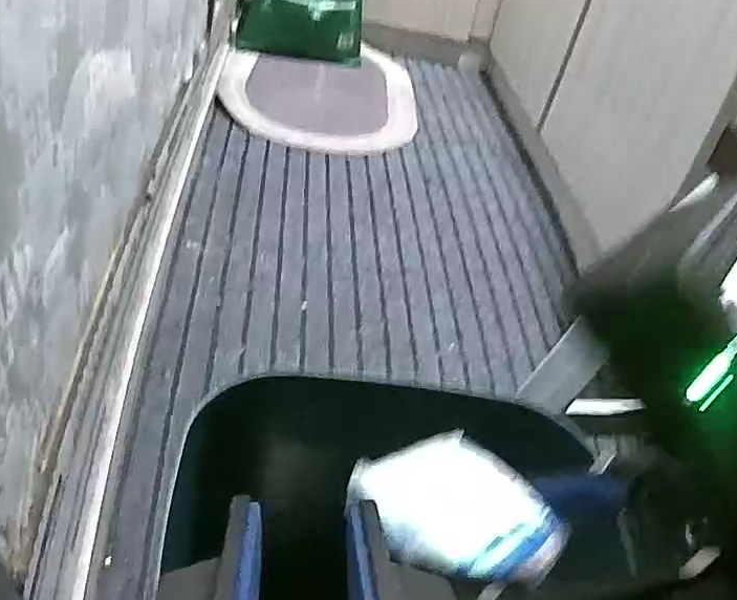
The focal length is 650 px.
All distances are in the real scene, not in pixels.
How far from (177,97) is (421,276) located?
40.7 cm

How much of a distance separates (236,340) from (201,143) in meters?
0.428

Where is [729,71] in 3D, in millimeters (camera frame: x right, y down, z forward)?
(416, -266, 623)

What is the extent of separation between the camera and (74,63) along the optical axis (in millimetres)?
350

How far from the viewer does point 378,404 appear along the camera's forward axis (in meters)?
0.340

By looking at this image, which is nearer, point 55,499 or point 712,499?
point 712,499

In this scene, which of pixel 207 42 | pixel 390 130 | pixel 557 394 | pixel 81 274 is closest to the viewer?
pixel 557 394

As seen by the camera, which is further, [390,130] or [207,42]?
[390,130]

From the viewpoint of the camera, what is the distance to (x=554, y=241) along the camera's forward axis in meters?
1.020

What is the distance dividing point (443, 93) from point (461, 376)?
0.808 m

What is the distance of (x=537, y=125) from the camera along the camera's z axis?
1155 mm

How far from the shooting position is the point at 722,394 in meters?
0.095

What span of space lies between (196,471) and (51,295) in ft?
0.548

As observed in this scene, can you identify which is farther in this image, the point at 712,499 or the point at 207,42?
the point at 207,42

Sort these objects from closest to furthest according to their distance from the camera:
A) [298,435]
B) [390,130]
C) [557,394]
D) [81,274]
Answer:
1. [298,435]
2. [557,394]
3. [81,274]
4. [390,130]

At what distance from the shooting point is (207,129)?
1.022 meters

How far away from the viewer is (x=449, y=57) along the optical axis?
149.0cm

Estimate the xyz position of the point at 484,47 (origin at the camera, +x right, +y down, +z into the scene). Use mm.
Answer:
(292, -617, 1479)

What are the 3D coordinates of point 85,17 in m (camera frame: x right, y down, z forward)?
(-0.172, -0.182, 0.350)

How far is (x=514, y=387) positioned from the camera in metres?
0.761

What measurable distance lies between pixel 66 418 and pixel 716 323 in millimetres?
445

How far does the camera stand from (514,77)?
130.1 cm

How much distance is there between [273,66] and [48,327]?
100.0 centimetres
